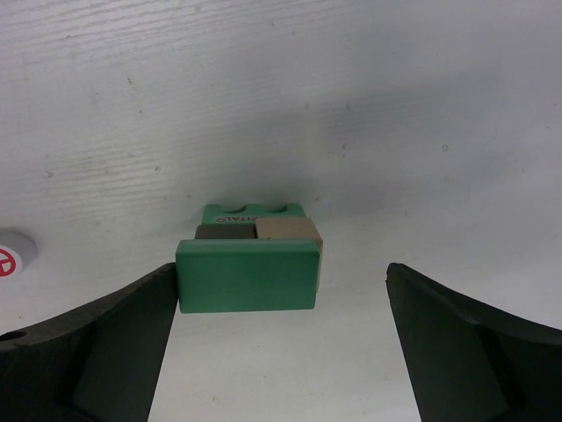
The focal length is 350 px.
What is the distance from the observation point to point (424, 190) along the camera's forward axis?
223 millimetres

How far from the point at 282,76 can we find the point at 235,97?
2.7 cm

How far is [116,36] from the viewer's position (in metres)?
0.17

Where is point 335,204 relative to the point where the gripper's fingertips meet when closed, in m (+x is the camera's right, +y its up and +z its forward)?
(0.031, 0.025, 0.068)

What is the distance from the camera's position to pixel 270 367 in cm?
26.2

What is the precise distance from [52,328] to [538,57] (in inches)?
10.37

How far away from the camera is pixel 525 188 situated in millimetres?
235

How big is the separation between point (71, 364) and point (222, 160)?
139 mm

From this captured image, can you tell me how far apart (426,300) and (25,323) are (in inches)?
9.44

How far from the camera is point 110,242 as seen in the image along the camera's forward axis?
0.20 m

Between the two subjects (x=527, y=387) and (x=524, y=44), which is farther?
(x=524, y=44)

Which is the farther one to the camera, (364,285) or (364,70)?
(364,285)

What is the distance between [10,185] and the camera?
0.602ft

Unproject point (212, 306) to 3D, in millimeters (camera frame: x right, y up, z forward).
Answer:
(-32, -38, 148)

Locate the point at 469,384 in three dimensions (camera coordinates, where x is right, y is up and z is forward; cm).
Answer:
(4.3, -4.0, 8.1)

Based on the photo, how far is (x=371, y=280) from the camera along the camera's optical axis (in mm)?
244

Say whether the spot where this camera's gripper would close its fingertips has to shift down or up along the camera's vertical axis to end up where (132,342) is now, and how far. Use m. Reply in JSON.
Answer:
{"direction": "down", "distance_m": 0.019}

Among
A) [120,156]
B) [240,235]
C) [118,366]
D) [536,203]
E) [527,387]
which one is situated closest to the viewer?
[527,387]

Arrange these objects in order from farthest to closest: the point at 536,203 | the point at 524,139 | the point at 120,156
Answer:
the point at 536,203 > the point at 524,139 > the point at 120,156

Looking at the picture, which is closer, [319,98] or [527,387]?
[527,387]

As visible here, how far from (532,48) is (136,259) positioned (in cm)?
26.6

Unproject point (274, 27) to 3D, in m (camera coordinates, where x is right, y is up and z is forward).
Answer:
(-0.007, 0.096, 0.174)

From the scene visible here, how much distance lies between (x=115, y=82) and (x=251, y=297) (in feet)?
0.42

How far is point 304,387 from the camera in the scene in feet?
0.90

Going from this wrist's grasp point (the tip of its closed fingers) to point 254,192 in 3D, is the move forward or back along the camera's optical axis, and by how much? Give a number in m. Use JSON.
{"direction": "forward", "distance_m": 0.057}

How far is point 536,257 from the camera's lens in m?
0.26

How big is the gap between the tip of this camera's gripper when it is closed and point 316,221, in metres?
0.07
